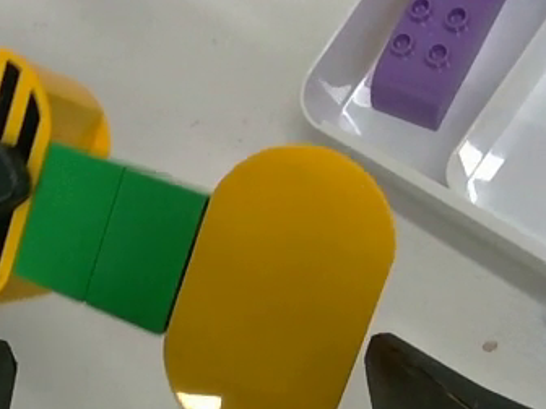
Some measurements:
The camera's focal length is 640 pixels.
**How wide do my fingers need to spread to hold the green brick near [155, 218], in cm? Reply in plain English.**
The real width of the green brick near [155, 218] is roughly 1.9 cm.

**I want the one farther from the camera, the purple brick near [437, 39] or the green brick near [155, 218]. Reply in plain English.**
From the camera's viewpoint, the farther of the purple brick near [437, 39] and the green brick near [155, 218] is the purple brick.

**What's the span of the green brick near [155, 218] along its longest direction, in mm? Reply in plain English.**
The longest measurement of the green brick near [155, 218] is around 31 mm.

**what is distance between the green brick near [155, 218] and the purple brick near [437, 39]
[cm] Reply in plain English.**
The 3D distance between the green brick near [155, 218] and the purple brick near [437, 39] comes to 18.1 cm.

